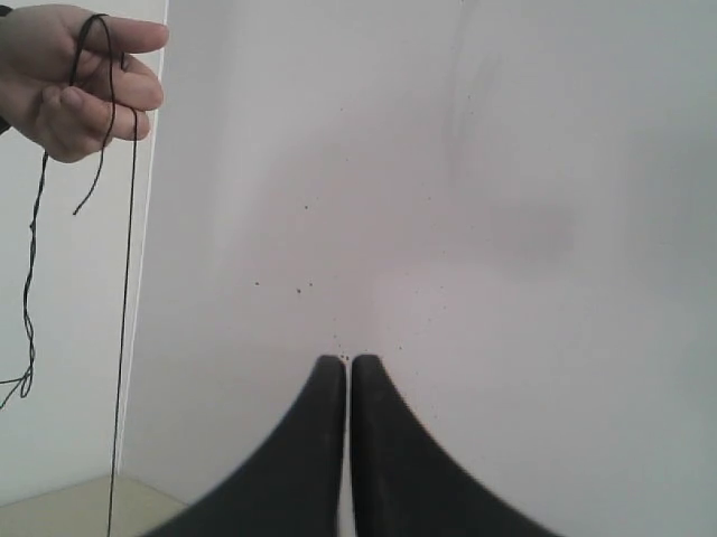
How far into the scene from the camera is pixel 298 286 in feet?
2.789

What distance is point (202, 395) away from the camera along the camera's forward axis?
3.203 feet

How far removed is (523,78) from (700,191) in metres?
0.235

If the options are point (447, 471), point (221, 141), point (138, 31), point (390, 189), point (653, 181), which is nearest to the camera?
point (447, 471)

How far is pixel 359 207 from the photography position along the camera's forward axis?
79.4 cm

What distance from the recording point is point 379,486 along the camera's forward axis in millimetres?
69

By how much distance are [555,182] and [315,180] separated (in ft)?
1.146

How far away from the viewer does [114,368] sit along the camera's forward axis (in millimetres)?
1077

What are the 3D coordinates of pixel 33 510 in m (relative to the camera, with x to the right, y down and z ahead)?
(-0.559, 0.462, 0.958)

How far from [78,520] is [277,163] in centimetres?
69.0

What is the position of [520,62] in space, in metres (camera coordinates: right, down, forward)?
(0.200, -0.222, 0.681)

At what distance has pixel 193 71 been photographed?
990mm

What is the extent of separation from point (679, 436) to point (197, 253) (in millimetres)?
755

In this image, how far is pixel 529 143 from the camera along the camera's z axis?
2.203 feet

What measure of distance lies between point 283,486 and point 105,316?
1082 millimetres

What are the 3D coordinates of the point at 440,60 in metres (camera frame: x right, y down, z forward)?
(0.111, -0.242, 0.735)

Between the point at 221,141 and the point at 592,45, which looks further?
the point at 221,141

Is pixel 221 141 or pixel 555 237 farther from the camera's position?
pixel 221 141

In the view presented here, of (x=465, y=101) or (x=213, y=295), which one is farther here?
(x=213, y=295)

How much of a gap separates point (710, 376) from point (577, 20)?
0.416m

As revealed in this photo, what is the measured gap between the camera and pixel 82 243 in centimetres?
98.3

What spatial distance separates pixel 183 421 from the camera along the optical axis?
1.008 meters

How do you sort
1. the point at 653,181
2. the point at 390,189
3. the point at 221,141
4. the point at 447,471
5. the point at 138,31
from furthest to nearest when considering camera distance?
the point at 221,141 > the point at 390,189 > the point at 653,181 > the point at 138,31 > the point at 447,471
